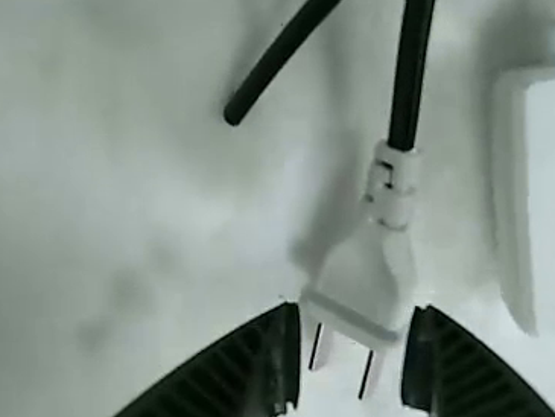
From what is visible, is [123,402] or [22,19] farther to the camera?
[123,402]

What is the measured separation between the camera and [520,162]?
0.119 metres

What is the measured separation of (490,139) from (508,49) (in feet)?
0.059

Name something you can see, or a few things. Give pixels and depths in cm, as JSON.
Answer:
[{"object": "plug", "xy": [361, 288], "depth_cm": 14.1}]

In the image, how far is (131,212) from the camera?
148 mm

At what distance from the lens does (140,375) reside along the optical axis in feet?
0.530

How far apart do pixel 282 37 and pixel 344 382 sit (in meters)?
0.081

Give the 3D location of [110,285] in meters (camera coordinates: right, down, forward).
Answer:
(-0.036, 0.017, 0.154)

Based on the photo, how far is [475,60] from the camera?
13.4cm

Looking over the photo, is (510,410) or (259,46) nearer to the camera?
(510,410)

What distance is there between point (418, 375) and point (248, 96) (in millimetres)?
60

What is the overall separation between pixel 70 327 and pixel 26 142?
42mm

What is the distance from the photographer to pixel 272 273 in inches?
5.97

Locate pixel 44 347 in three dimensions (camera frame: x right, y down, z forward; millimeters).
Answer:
(-53, 32, 160)

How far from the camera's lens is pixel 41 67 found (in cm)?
13.9

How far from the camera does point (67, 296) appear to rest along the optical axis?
155mm

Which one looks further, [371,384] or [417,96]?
[371,384]

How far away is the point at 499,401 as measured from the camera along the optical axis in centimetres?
10.0
